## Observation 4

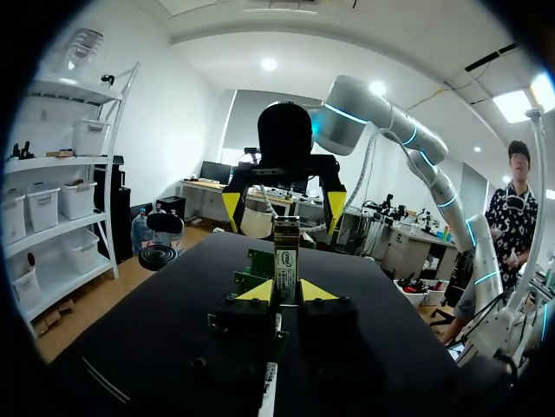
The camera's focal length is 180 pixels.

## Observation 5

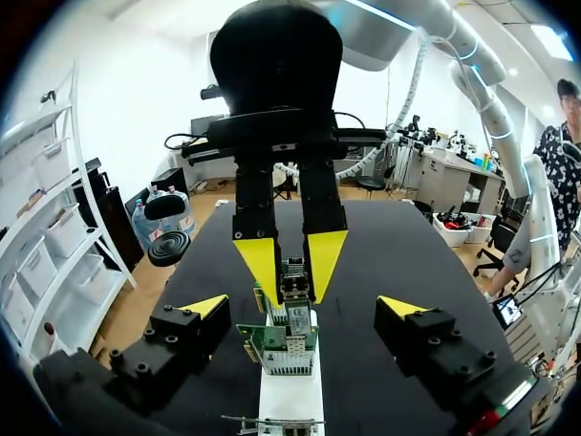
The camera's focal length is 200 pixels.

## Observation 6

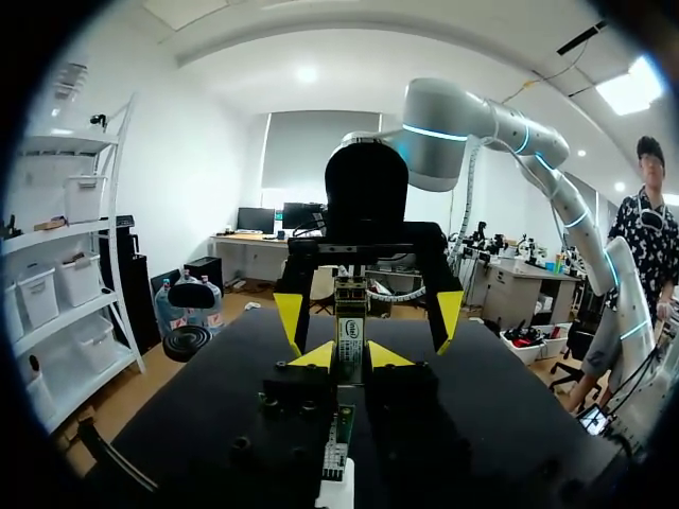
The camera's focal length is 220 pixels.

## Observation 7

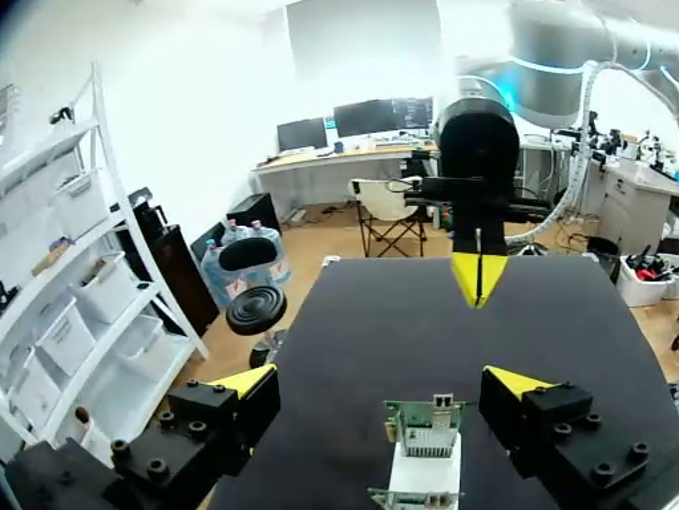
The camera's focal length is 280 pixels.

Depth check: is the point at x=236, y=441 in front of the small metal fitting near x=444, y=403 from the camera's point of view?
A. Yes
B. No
A

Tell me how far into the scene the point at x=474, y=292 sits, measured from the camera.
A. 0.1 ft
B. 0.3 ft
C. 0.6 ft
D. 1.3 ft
C

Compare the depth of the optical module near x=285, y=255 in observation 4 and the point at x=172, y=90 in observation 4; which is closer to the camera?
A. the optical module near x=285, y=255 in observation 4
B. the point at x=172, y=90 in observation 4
A

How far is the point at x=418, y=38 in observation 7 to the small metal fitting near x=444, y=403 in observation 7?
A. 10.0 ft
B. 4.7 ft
A

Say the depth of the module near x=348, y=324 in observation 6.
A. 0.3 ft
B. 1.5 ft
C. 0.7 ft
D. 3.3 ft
A

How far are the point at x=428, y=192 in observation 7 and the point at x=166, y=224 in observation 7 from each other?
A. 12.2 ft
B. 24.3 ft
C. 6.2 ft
C

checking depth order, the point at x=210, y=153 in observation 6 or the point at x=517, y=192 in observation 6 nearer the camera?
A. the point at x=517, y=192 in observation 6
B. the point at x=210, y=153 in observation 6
B

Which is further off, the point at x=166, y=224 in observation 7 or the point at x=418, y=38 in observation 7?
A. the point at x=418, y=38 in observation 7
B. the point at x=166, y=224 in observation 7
A

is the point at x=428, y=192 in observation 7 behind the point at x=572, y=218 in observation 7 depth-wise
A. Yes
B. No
B

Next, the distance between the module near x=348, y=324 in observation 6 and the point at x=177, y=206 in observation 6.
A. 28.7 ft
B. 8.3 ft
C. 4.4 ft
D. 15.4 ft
B

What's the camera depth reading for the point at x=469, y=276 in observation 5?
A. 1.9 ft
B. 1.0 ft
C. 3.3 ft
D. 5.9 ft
B

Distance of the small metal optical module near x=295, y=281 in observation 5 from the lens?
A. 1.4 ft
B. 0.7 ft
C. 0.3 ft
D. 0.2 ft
C

